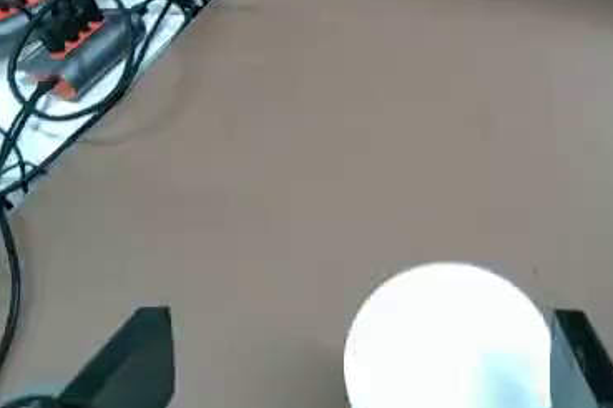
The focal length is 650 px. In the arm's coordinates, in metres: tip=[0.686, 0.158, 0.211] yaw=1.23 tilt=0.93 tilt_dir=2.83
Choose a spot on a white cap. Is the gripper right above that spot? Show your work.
White cap: at (447, 367)
Spot straight below the gripper: (376, 368)
Error right in the picture ≈ 0.019 m
Error up in the picture ≈ 0.000 m
Picture right, in the arm's axes = (cos(yaw), sin(yaw)) = (cos(1.23), sin(1.23)) = (0.334, 0.942)
Picture up, in the arm's axes = (-sin(yaw), cos(yaw)) = (-0.942, 0.334)
Move = error right * picture right + error up * picture up = 0.019 * (0.334, 0.942) + 0.000 * (-0.942, 0.334) = (0.006, 0.018) m
Goal = tip + move = (0.686, 0.158) + (0.006, 0.018) = (0.692, 0.176) m
Distance to move = sqrt(0.006^2 + 0.018^2) = 0.019 m
Lined up (within 0.02 m)? 0.019 < 0.02, so yes
